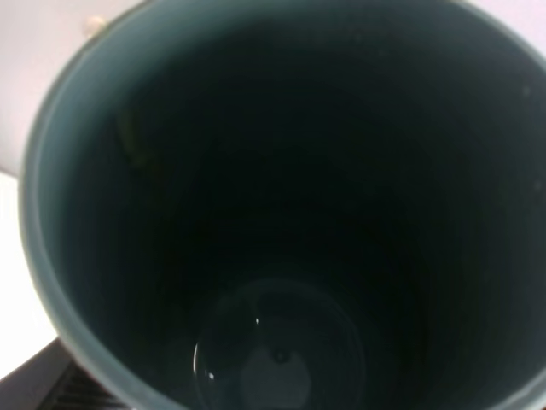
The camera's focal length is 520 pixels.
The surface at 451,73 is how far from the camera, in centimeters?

10.0

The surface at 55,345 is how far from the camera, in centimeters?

9.2

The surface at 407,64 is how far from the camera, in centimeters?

10.2

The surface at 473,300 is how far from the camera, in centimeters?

10.9

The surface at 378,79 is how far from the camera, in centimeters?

10.8

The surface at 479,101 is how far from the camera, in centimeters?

9.9

